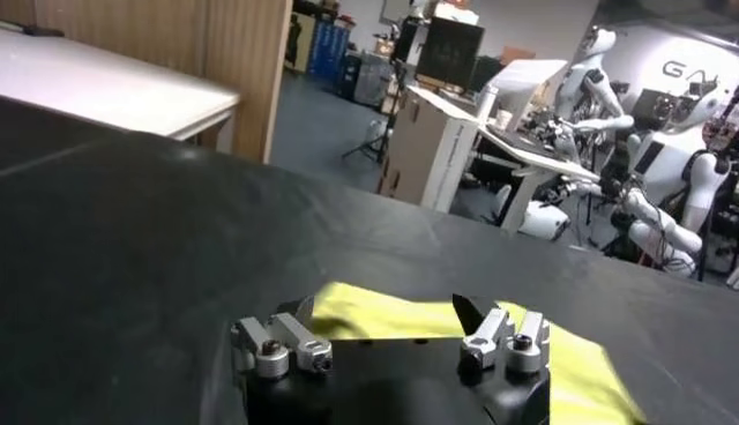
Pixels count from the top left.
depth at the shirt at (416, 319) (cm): 37.6
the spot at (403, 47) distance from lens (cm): 312.1
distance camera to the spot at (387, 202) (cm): 65.5
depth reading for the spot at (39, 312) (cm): 27.8
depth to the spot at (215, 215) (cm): 46.6
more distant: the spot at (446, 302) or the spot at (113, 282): spot at (446, 302)
